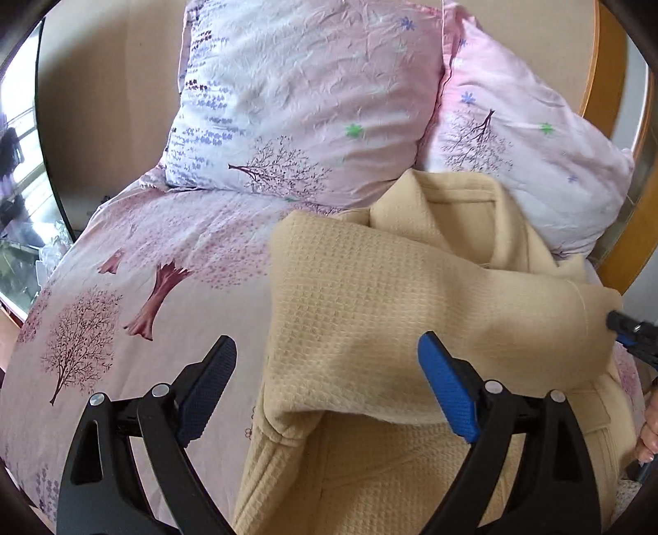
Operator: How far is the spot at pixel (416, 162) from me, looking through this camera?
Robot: 37.1 cm
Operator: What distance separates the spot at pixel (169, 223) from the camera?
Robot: 29.3 cm
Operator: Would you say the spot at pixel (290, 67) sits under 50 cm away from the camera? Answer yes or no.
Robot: yes
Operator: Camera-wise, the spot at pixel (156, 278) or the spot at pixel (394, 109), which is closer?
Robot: the spot at pixel (156, 278)
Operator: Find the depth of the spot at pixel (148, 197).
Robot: 32.2 cm
